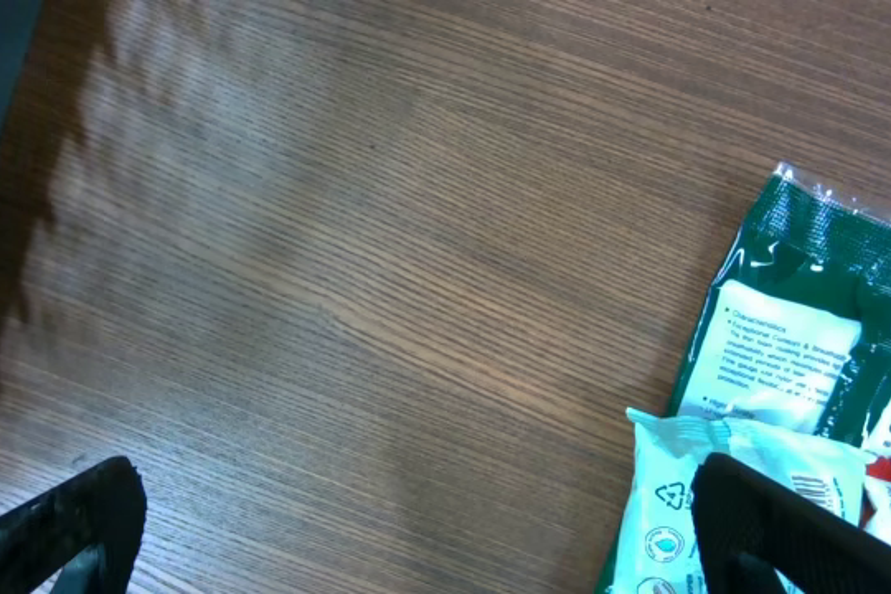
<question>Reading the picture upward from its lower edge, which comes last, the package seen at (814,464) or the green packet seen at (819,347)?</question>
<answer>the green packet</answer>
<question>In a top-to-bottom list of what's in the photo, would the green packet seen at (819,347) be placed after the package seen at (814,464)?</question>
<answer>no</answer>
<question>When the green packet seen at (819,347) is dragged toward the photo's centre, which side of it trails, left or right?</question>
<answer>right</answer>
